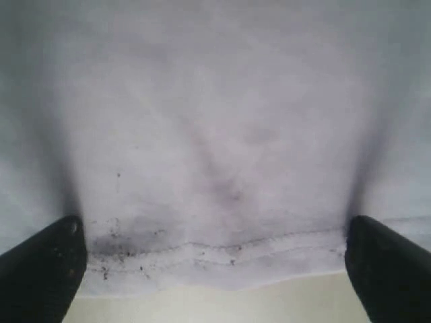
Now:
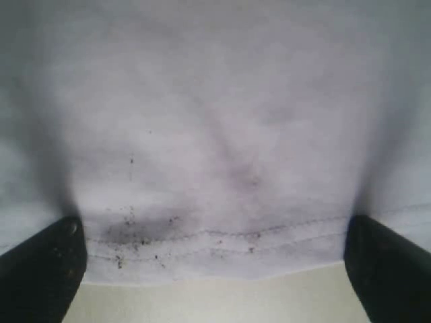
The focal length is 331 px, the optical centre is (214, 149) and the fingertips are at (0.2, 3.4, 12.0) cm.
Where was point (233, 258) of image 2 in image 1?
[215, 269]
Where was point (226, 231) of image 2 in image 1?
[209, 243]
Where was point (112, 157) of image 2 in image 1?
[99, 170]
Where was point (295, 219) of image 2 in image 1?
[274, 232]
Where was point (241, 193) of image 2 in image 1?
[223, 207]
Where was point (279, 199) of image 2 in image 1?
[261, 213]
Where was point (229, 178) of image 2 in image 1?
[212, 193]
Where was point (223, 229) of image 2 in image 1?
[206, 241]
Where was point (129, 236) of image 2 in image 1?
[115, 248]
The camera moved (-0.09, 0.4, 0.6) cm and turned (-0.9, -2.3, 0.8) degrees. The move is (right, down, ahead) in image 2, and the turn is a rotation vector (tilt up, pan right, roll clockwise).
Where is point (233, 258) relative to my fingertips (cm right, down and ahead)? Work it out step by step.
In image 1: (215, 269)
Lens distortion: small
Without the rotation = (215, 269) rotated by (0.9, 2.3, -0.8) degrees = (230, 263)
Disparity in y = 263 - 258 = 5 px, too small to triangulate
Estimated depth ≈ 12.5 cm
Right of the camera = (x - centre x) * depth / focal length = (233 - 214) * 12.5 / 331 = 0.7 cm
Down from the camera = (y - centre y) * depth / focal length = (258 - 149) * 12.5 / 331 = 4.1 cm
From the fingertips = (right, down, depth) - fingertips = (0.7, 4.1, 12.5) - (0.2, 3.4, 12.0) = (0.5, 0.7, 0.5) cm
Between the fingers? yes
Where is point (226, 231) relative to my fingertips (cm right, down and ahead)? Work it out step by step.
In image 1: (209, 243)
Lens distortion: small
Without the rotation = (209, 243) rotated by (0.9, 2.3, -0.8) degrees = (224, 237)
Disparity in y = 237 - 231 = 6 px, too small to triangulate
Estimated depth ≈ 12.2 cm
Right of the camera = (x - centre x) * depth / focal length = (226 - 214) * 12.2 / 331 = 0.4 cm
Down from the camera = (y - centre y) * depth / focal length = (231 - 149) * 12.2 / 331 = 3.0 cm
From the fingertips = (right, down, depth) - fingertips = (0.4, 3.0, 12.2) - (0.2, 3.4, 12.0) = (0.2, -0.4, 0.2) cm
Between the fingers? yes
